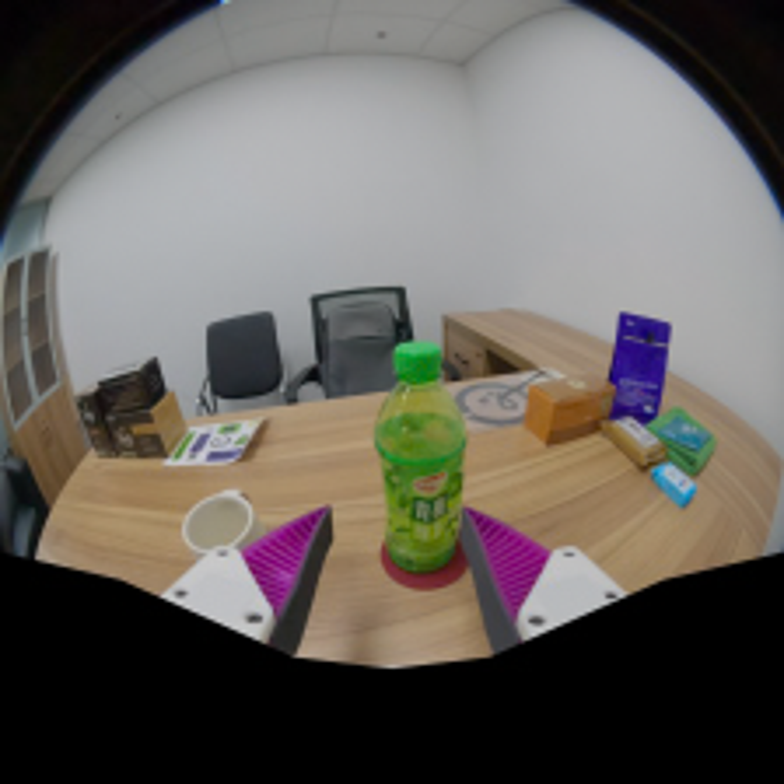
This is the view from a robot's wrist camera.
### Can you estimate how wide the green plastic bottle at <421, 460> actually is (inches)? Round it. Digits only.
2

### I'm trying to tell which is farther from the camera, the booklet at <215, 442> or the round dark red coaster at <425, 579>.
booklet

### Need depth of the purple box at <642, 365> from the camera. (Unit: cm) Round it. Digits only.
40

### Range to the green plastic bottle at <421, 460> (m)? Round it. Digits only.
0.18

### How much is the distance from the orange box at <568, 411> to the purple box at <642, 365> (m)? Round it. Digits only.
0.19

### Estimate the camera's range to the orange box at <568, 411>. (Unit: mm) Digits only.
396

